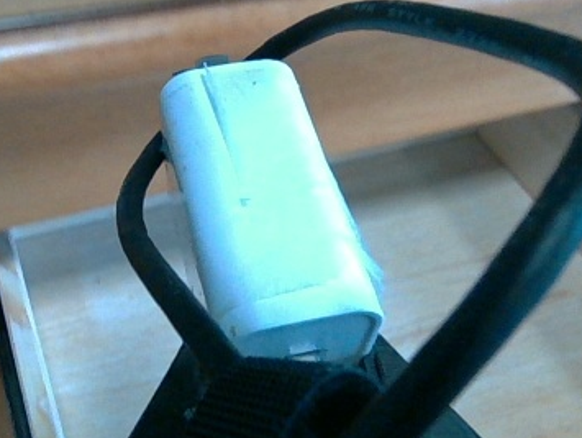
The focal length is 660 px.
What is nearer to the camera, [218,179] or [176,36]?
[218,179]

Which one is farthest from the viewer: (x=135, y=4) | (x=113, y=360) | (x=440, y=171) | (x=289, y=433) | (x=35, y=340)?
(x=440, y=171)

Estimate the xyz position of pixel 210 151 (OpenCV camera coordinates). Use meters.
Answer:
(-0.011, -0.009, 0.091)

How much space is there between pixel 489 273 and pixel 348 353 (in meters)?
0.025

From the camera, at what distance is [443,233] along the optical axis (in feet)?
1.424

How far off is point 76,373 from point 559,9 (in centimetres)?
27.3

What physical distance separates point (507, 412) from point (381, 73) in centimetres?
19.8

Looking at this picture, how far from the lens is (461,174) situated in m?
0.471

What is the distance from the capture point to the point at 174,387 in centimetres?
8.0

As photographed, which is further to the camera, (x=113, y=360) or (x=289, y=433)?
(x=113, y=360)

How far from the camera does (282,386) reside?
70 mm

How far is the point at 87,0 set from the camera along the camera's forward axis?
0.196 m

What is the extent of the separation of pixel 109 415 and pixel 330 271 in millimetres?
272

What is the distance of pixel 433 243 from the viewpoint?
42.8 cm

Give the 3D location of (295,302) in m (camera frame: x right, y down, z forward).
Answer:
(0.000, 0.010, 0.078)

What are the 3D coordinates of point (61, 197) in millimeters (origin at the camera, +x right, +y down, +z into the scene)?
(-89, -8, 245)

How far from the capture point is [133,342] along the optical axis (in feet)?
1.134

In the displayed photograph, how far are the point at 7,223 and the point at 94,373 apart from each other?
11.6 centimetres

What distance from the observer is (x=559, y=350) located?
1.279 feet

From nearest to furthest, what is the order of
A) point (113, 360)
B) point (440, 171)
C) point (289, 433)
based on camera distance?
point (289, 433) < point (113, 360) < point (440, 171)

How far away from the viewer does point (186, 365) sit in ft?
0.272

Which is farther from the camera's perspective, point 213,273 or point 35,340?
point 35,340
